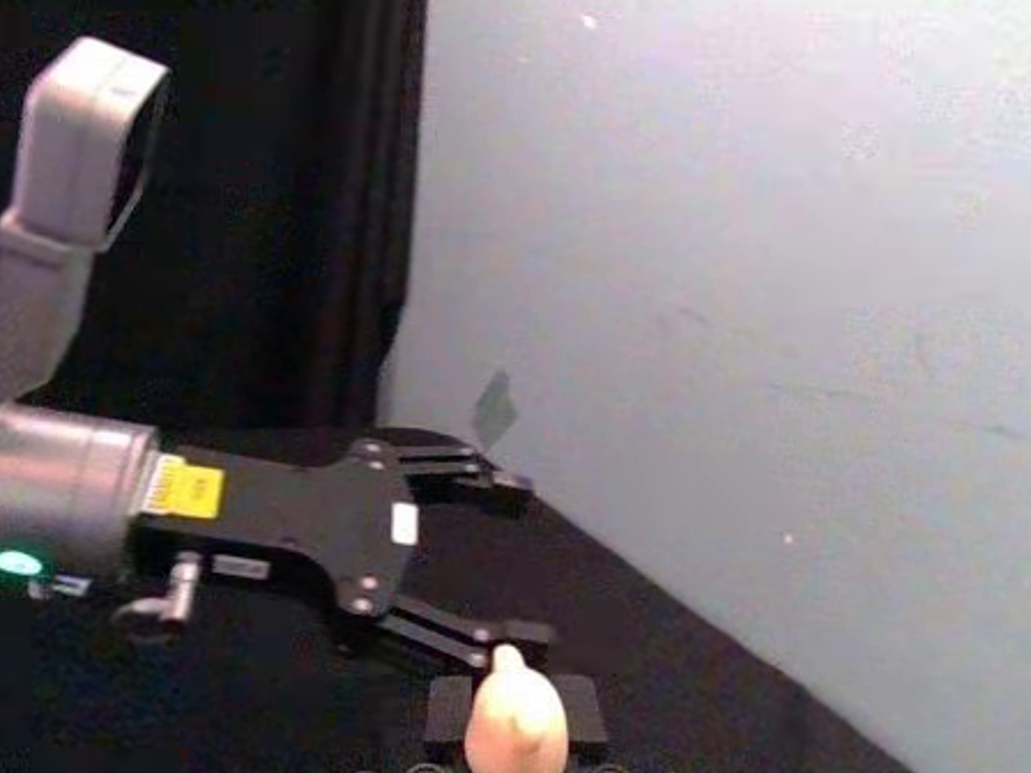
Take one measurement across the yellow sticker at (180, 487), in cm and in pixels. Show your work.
True size ≈ 2.3 cm
Opposite edges: (155, 482), (221, 495)
Apparent size = √((221 − 155)² + (495 − 482)²) = 67 px
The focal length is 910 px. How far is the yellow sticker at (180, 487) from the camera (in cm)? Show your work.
Depth = focal length × true size / apparent size = 910 × 2.3 / 67 = 31.2 cm
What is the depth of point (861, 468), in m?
0.489
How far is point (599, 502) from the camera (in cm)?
69.1
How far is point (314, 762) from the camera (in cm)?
39.8
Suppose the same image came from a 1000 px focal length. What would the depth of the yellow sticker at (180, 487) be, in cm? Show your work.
Depth = focal length × true size / apparent size = 1000 × 2.3 / 67 = 34.3 cm
